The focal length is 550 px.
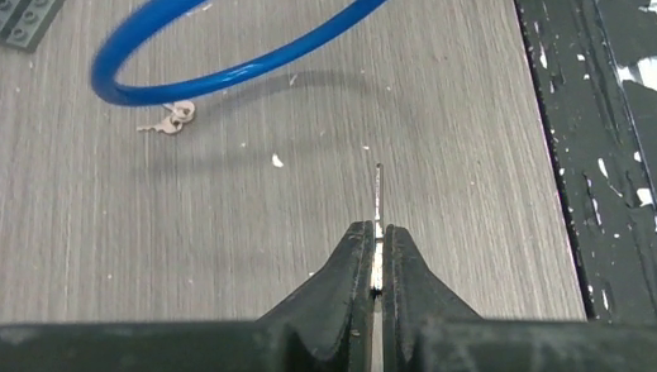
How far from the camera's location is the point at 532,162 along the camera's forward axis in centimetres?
37.1

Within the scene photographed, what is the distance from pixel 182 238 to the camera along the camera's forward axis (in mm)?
377

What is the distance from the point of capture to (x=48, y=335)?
36 millimetres

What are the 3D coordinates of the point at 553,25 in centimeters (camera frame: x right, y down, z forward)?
(17.5, -12.4, 40.3)

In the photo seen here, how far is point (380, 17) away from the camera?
0.418 m

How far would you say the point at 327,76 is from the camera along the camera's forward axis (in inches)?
15.98

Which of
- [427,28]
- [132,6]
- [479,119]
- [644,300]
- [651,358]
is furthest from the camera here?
[132,6]

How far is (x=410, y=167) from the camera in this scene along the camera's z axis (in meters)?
0.378

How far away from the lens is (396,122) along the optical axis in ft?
1.279

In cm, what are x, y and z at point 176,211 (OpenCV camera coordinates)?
(-10.1, 1.7, 38.3)

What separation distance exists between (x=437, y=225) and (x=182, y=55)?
0.752 feet

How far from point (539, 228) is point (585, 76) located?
12.5 centimetres

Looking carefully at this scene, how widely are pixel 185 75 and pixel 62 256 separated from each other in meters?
0.150

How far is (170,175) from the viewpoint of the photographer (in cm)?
39.2

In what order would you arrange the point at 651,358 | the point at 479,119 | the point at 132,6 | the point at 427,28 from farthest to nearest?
the point at 132,6
the point at 427,28
the point at 479,119
the point at 651,358

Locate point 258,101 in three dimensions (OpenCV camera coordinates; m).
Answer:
(-0.049, -0.062, 0.404)

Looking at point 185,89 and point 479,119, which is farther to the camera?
point 479,119

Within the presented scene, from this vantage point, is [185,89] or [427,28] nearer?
[185,89]

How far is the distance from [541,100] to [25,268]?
373 mm

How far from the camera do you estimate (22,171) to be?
1.322ft

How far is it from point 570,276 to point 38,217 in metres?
0.358

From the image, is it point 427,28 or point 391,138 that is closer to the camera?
point 391,138

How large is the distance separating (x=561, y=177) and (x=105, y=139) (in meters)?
0.323
